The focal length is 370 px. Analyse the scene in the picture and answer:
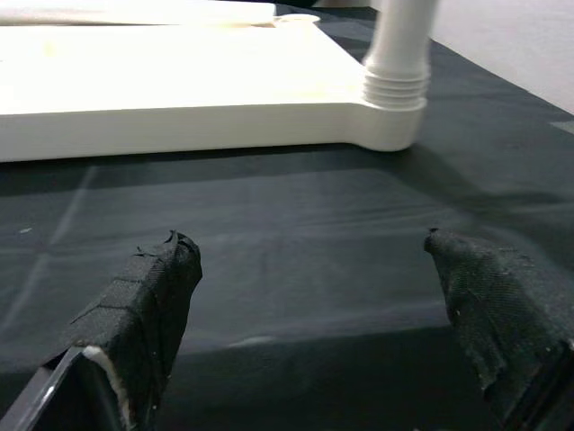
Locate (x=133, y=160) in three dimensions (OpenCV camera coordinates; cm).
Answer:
(-12.3, -4.4, 29.1)

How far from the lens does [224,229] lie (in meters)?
0.228

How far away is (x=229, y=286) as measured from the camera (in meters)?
0.191

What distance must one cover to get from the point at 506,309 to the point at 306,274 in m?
0.133

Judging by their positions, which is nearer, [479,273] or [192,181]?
[479,273]

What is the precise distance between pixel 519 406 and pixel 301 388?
0.101 metres

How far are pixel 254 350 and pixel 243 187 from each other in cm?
13.1

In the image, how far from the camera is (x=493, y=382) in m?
0.074

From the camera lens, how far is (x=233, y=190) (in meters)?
0.263

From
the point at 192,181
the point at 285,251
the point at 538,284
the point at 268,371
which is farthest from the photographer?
the point at 192,181

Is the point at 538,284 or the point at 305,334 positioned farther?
the point at 305,334

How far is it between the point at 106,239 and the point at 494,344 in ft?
0.687

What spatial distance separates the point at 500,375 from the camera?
0.072 metres

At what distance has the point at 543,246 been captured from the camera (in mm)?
217

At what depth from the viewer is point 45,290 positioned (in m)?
0.188

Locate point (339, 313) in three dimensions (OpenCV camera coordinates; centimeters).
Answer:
(2.6, 4.8, 17.9)

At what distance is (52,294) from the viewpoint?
0.186 metres

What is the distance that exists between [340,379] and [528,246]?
146 mm

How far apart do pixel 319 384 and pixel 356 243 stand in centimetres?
9.0

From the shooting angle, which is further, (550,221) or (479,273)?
(550,221)

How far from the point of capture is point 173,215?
238 mm

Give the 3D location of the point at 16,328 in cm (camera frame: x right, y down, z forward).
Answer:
(-12.7, 5.3, 17.0)

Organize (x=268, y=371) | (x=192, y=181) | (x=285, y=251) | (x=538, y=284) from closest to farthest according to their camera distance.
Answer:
(x=538, y=284), (x=268, y=371), (x=285, y=251), (x=192, y=181)
